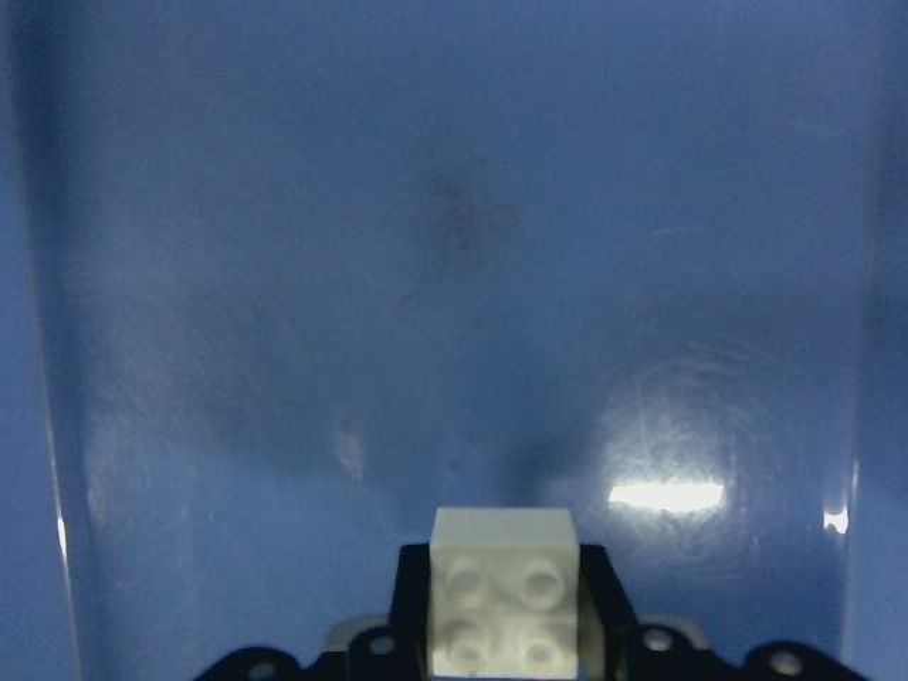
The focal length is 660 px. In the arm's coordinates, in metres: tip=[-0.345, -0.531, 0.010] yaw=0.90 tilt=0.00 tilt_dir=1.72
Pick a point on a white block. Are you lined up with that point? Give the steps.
White block: pixel (504, 590)
Going straight down, the gripper lands at: (508, 579)
Offset right in the picture ≈ -0.003 m
Offset up in the picture ≈ 0.007 m
Picture right, in the arm's axes = (cos(yaw), sin(yaw)) = (cos(0.90), sin(0.90)) = (0.622, 0.783)
Picture up, in the arm's axes = (-sin(yaw), cos(yaw)) = (-0.783, 0.622)
Move = offset right · picture right + offset up · picture up = -0.003 · (0.622, 0.783) + 0.007 · (-0.783, 0.622) = (-0.007, 0.002) m
New position = tip + move = (-0.345, -0.531) + (-0.007, 0.002) = (-0.352, -0.529) m
Distance to move = √((-0.007)² + 0.002²) = 0.007 m
Lined up (within 0.02 m)? 0.007 < 0.02, so yes
